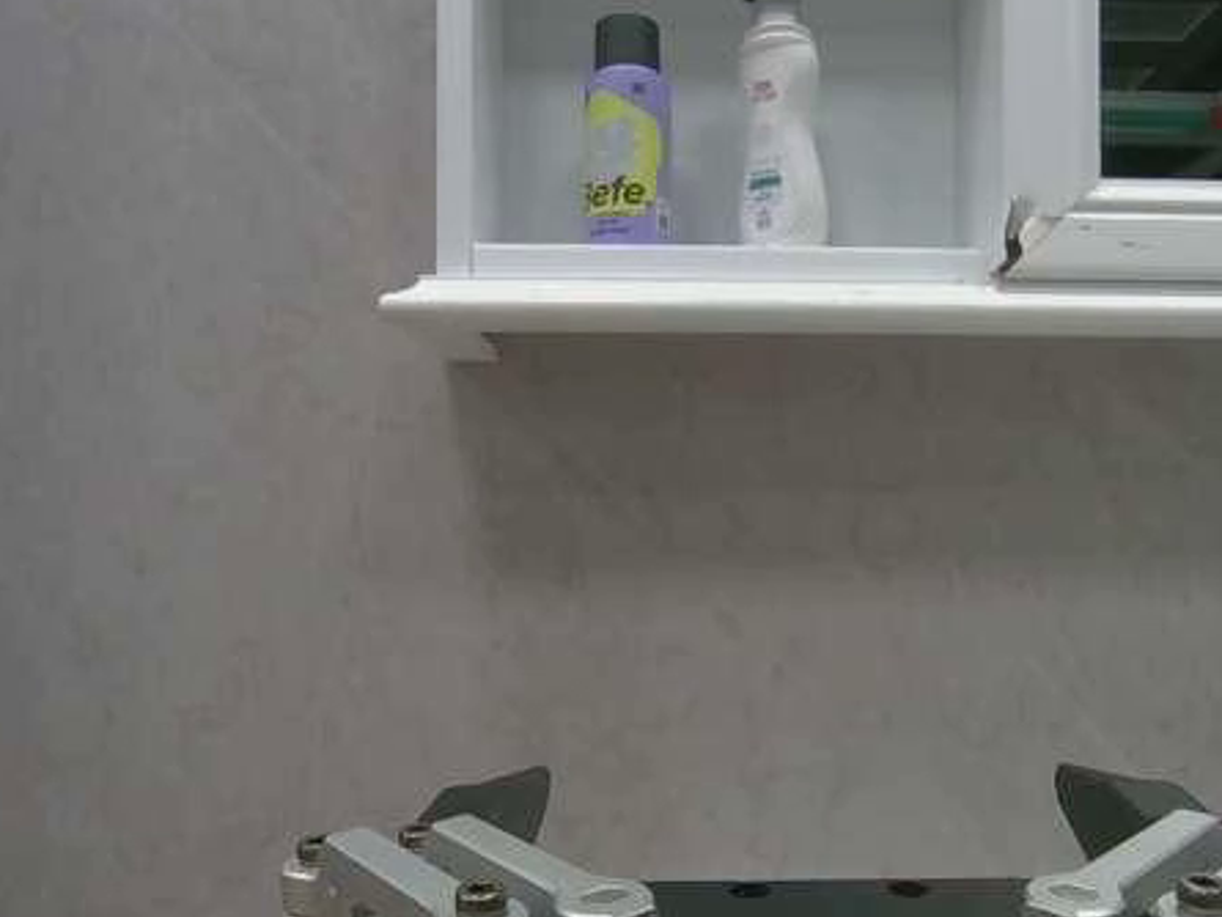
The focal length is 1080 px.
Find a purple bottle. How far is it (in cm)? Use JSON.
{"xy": [624, 91], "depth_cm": 53.8}
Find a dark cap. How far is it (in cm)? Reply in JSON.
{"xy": [624, 31], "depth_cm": 52.6}
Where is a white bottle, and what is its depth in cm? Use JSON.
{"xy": [784, 210], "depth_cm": 55.0}
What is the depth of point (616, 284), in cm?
51.3
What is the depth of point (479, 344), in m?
0.592
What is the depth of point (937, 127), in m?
0.634
